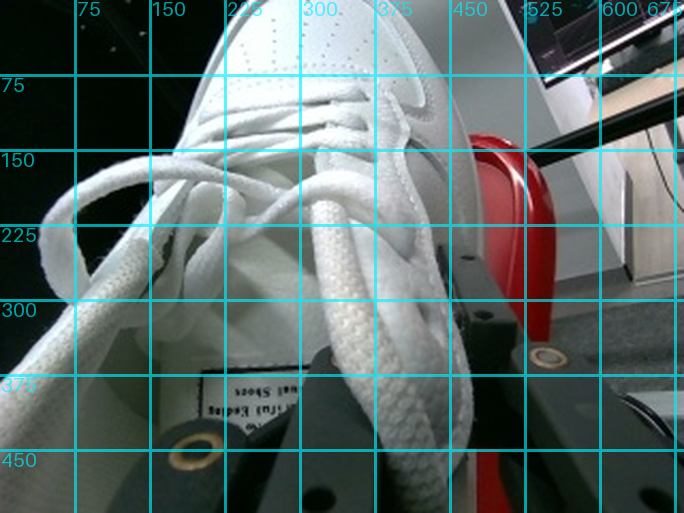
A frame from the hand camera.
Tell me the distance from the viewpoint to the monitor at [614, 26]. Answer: About 1.25 m.
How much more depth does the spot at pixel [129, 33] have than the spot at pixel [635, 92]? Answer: About 0.26 m.
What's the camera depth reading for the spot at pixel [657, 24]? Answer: About 1.22 m.
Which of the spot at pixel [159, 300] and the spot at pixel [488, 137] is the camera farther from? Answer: The spot at pixel [488, 137].
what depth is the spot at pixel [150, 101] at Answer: About 1.41 m.
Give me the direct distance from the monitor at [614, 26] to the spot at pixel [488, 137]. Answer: About 1.37 m.
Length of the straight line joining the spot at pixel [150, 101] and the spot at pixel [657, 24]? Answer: About 1.46 m.
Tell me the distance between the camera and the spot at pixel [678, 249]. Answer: About 1.61 m.
